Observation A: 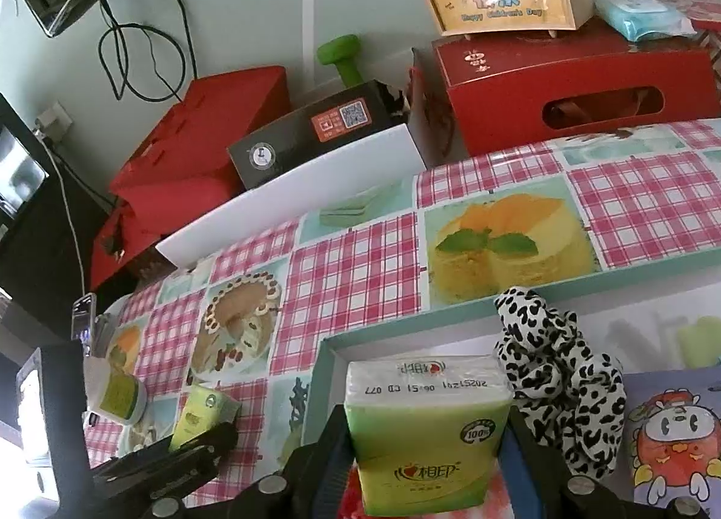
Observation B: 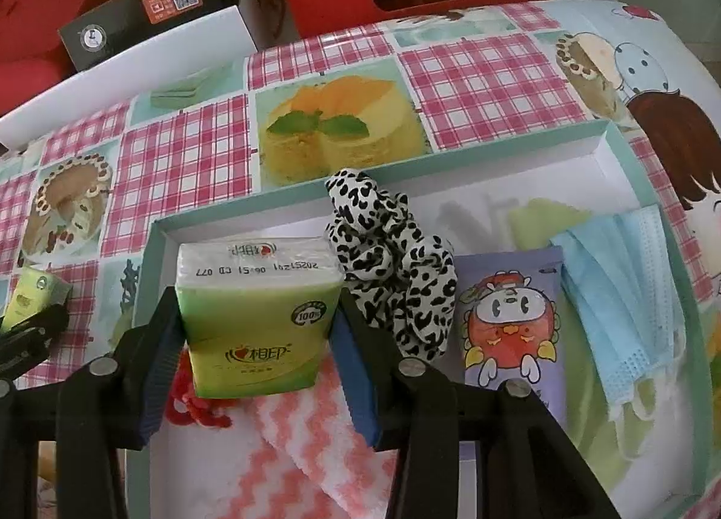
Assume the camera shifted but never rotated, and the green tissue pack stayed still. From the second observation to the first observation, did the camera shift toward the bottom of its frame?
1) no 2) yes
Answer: 1
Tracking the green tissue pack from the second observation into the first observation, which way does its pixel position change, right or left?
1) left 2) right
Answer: 2
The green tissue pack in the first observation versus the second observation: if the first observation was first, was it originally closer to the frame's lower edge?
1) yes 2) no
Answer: 1
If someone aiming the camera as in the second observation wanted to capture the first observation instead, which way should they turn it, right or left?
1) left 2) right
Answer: 1
